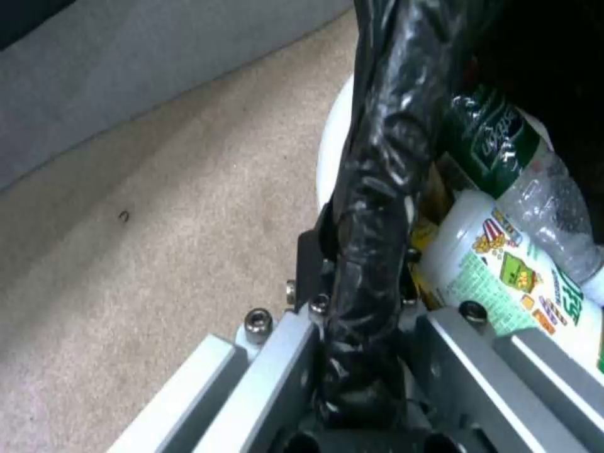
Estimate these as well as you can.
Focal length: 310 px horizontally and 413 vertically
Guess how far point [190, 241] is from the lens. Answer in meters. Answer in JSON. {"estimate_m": 0.422}
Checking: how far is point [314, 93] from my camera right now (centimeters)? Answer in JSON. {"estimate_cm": 49.6}
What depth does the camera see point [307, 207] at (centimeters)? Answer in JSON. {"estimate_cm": 42.4}
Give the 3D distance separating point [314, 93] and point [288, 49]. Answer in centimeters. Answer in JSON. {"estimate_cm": 8.5}
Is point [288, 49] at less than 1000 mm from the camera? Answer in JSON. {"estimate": true}
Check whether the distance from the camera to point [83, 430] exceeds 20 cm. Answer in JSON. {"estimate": true}
